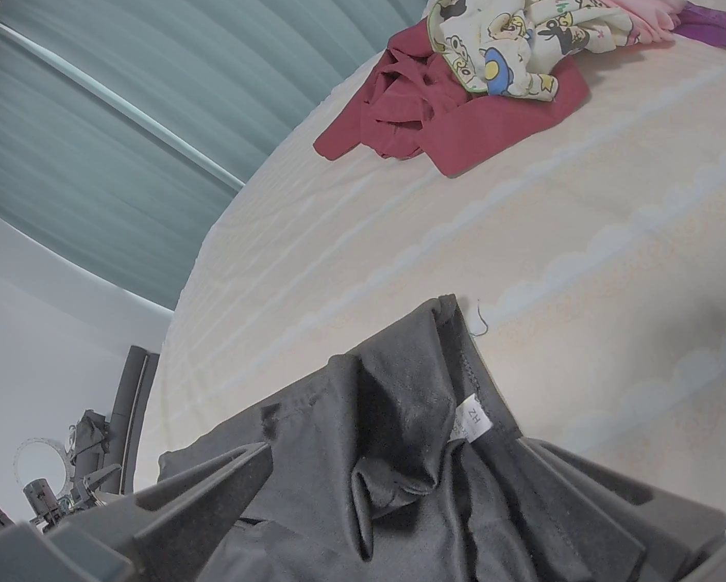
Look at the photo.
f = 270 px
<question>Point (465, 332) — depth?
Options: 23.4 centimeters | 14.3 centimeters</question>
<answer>14.3 centimeters</answer>
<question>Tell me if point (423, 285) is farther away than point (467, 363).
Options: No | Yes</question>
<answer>Yes</answer>
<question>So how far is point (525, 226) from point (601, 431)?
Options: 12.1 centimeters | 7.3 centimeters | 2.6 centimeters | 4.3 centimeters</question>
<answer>12.1 centimeters</answer>
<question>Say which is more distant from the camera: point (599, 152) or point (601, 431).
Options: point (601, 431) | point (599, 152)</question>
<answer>point (599, 152)</answer>
